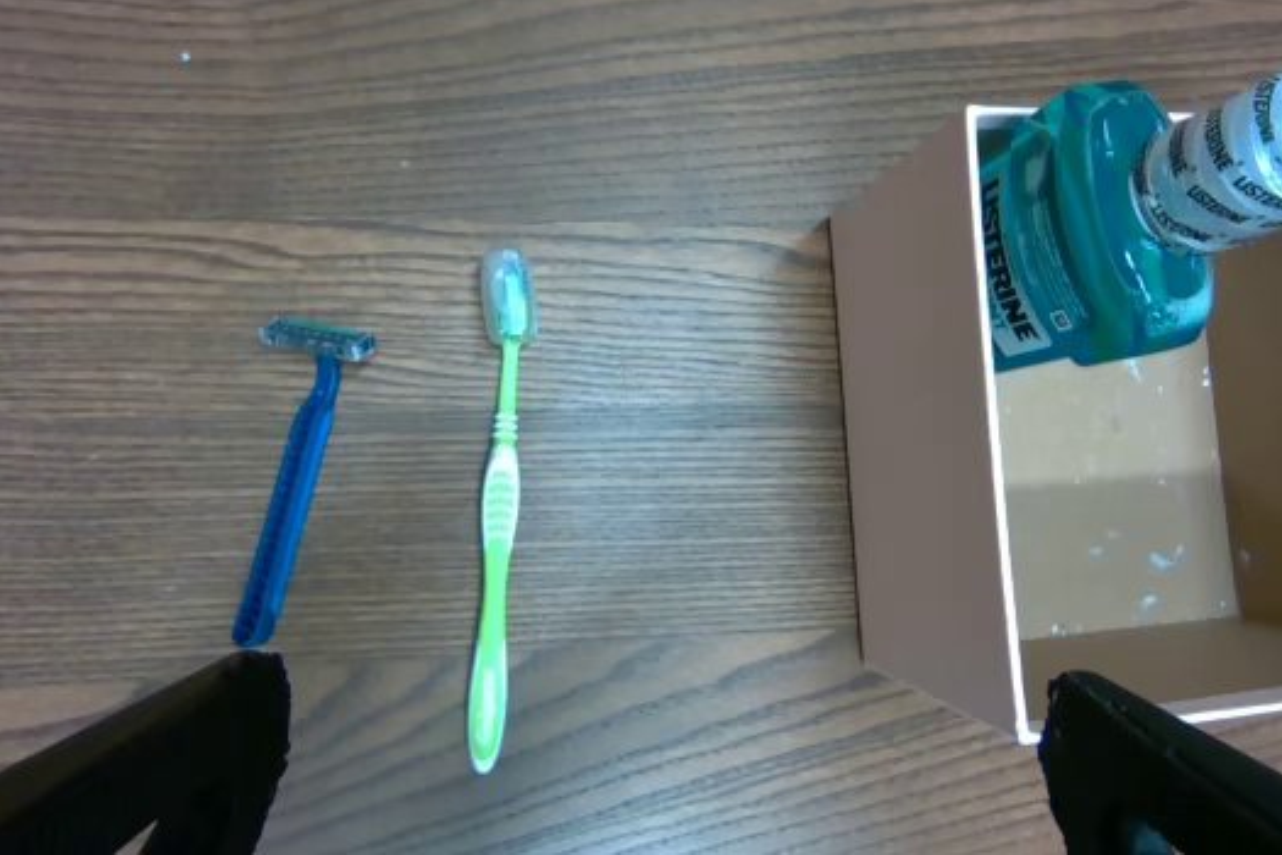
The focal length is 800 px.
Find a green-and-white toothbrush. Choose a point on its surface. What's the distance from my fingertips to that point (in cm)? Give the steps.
Where the fingertips would meet: pixel (654, 698), depth: about 9.5 cm
Green-and-white toothbrush: pixel (504, 267), depth: about 28.1 cm
Forward = object depth - fingertip depth = 28.1 - 9.5 = 18.6 cm
Right of the fingertips: about -5.5 cm
Down from the fingertips: about -8.7 cm
Total distance = sqrt(forward^2 + right^2 + down^2) = sqrt(18.6^2 + (-5.5)^2 + (-8.7)^2) = 21.3 cm
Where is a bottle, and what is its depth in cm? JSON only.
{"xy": [1124, 194], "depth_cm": 19.5}
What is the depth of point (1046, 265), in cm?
21.0
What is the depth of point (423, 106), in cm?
30.3
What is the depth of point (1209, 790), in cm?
6.7
